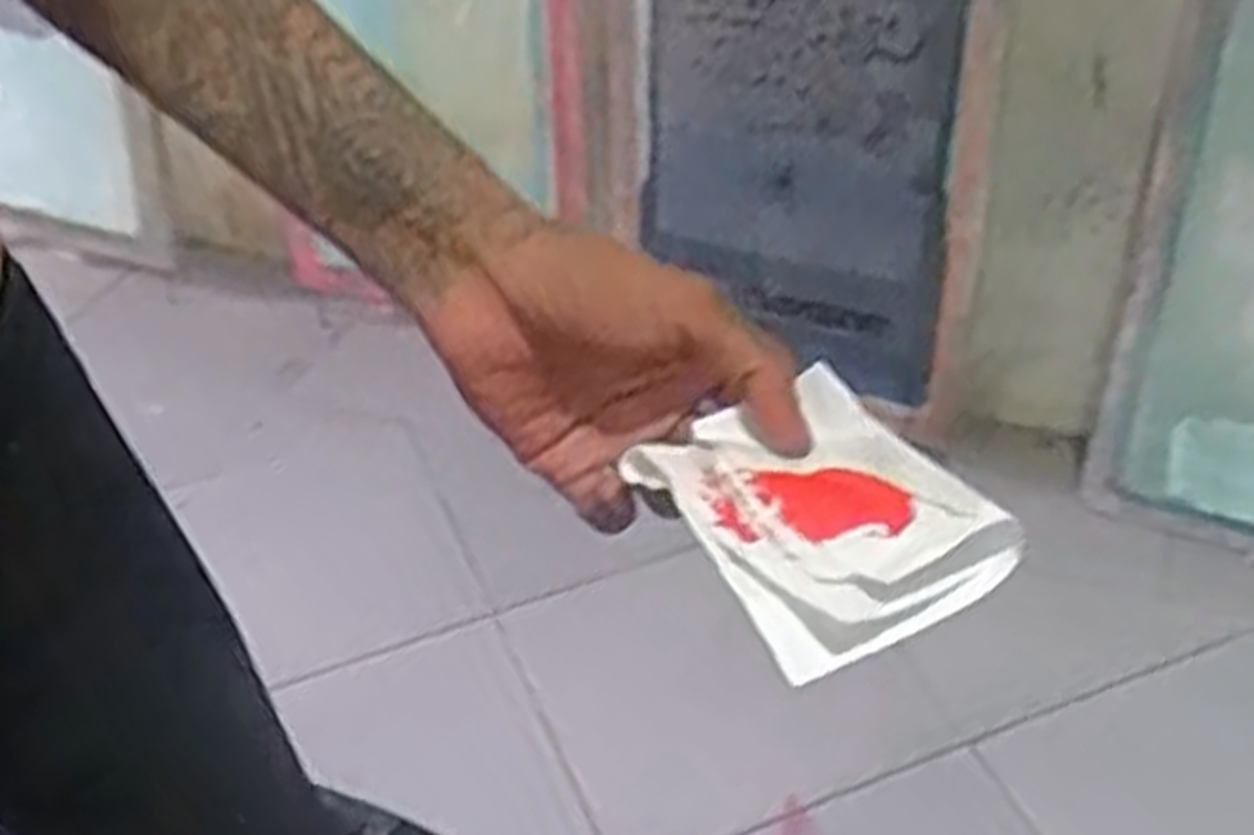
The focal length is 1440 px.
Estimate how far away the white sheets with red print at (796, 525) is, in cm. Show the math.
Opposite edges: (727, 407), (914, 636)
Real span ≈ 9.2 cm
Apparent span = sqrt((914 - 727)^2 + (636 - 407)^2) = 296 px
Distance from the camera = focal length * real span / apparent span = 1440 * 9.2 / 296 = 44.8 cm
